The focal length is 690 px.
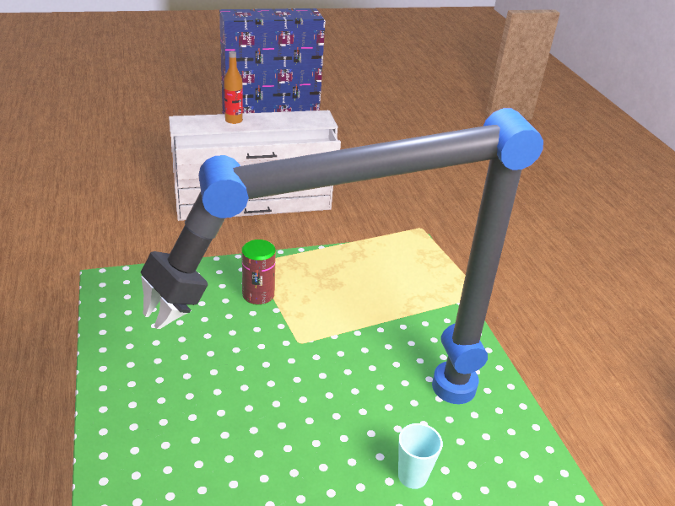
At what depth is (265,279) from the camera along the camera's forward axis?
1350 mm

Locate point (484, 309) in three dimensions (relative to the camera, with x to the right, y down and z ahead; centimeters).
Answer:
(23.7, 9.2, 110.6)

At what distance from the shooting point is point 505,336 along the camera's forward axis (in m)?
2.64

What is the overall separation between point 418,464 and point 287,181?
0.46 m

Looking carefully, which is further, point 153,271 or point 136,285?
point 136,285

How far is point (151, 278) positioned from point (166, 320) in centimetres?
6.2

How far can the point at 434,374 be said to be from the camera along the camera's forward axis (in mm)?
1227

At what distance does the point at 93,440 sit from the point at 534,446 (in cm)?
72.5

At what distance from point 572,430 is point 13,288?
6.943 ft

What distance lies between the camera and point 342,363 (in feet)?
4.18

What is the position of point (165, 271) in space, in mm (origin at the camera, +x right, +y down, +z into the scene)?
(-235, 26, 938)

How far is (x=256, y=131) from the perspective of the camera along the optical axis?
2925mm

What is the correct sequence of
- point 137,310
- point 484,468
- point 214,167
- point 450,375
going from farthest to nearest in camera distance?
point 137,310, point 450,375, point 484,468, point 214,167

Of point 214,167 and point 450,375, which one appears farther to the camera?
point 450,375

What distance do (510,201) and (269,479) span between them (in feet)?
1.83

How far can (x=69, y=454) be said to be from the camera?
2.08m

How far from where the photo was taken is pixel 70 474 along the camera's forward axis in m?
2.02

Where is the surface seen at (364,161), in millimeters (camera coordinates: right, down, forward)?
(37, -122, 916)

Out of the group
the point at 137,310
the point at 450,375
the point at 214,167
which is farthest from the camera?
the point at 137,310

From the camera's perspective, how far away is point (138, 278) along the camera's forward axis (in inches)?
56.24

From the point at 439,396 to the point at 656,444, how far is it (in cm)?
141.3

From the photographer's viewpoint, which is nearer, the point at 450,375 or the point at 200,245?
the point at 200,245

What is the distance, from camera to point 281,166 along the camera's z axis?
0.92m
